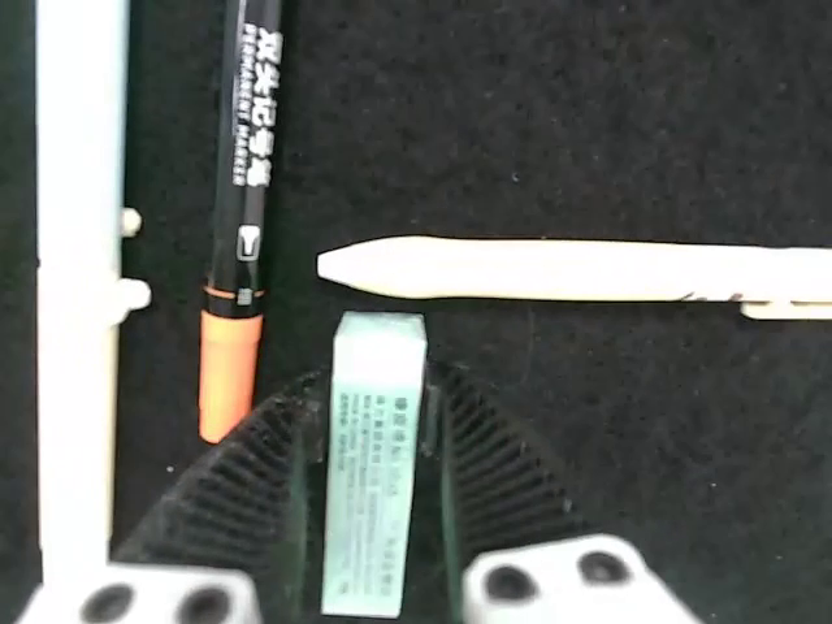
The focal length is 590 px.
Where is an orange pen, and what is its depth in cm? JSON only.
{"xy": [232, 315], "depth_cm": 11.3}
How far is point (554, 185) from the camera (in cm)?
11.6
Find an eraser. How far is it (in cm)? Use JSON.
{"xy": [380, 350], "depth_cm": 10.8}
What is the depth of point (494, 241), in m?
0.119
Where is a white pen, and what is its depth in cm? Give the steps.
Pixel: (775, 282)
Edge pixels: (574, 301), (576, 241)
Size in the image = √((576 − 574)² + (301 − 241)²) = 60 px
Physical size ≈ 1.2 cm
Depth = focal length × physical size / size in the image = 590 × 1.2 / 60 = 11.8 cm
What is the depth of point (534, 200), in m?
0.116
